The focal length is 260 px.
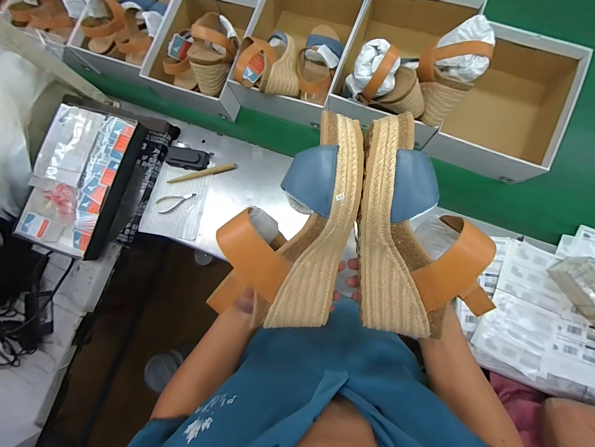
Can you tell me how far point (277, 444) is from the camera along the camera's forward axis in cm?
18.3

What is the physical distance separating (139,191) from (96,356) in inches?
42.24

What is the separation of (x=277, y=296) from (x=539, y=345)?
0.600 m

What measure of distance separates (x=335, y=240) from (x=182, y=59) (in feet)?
2.022

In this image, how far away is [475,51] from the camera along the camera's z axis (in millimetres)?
426

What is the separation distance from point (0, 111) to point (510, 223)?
116.6 cm

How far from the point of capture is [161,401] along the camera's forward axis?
13.62 inches

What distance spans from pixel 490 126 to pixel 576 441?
26.18 inches

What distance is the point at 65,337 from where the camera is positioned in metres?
0.688

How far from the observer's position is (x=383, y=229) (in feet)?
0.806

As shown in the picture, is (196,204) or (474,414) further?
(196,204)

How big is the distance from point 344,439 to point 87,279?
0.765 m

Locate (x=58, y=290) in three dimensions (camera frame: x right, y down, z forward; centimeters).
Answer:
(-61.5, 17.3, 67.4)

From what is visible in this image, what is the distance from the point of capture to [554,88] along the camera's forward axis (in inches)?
22.98

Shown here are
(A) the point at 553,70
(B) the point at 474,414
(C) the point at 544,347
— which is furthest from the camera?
(A) the point at 553,70

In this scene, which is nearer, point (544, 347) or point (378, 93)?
point (378, 93)

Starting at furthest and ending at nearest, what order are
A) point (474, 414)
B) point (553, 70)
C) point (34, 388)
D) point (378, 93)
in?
point (34, 388) > point (553, 70) > point (378, 93) > point (474, 414)

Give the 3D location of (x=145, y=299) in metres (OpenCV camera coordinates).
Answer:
(-0.794, 0.397, 1.369)

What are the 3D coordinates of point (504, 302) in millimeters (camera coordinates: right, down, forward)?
(433, 165, 548)

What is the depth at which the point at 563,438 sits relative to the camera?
0.441 meters

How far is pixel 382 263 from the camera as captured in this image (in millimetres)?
275

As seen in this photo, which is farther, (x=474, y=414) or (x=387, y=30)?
(x=387, y=30)

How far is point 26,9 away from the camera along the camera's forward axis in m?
0.677
